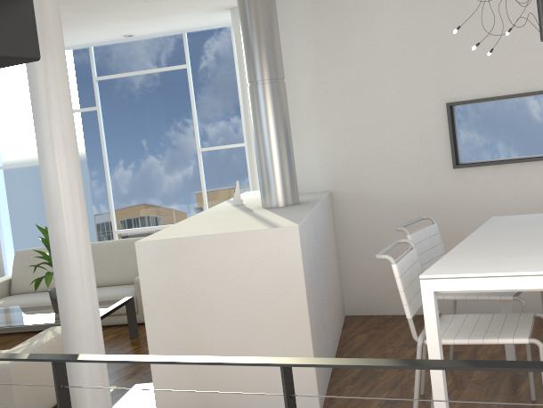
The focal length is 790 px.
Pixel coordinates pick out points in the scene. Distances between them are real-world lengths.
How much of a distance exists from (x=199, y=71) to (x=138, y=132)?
897mm

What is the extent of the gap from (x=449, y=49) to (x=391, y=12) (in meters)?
0.44

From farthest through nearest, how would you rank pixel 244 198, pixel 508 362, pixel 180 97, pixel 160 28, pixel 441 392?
1. pixel 180 97
2. pixel 160 28
3. pixel 244 198
4. pixel 441 392
5. pixel 508 362

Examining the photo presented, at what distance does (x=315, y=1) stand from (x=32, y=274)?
3235mm

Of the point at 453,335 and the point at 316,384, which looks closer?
the point at 453,335

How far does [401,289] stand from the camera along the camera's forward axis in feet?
9.39

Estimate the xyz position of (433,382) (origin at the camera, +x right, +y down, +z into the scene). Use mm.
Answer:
(533, 585, 2619)

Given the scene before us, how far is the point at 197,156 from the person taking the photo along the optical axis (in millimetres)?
8043

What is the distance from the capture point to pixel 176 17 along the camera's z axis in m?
6.92

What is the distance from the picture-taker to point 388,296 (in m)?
5.18

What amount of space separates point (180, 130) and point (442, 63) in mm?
3768

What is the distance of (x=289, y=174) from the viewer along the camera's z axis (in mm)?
4496

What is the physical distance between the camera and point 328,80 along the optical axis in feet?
17.0

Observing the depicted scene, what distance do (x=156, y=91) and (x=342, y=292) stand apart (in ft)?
12.0

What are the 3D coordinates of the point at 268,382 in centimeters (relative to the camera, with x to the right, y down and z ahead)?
(-1, 79, 353)

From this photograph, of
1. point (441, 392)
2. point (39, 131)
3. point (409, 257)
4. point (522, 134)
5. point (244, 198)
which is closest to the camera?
point (441, 392)

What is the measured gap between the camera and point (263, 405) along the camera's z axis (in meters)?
3.54

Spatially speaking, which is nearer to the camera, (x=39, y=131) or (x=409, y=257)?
(x=39, y=131)

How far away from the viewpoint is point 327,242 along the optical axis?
4624mm

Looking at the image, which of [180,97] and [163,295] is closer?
[163,295]

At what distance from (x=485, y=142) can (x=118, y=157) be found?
173 inches

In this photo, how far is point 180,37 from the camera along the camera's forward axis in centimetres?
795

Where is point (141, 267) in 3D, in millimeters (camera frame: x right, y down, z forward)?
(-586, 287, 3566)
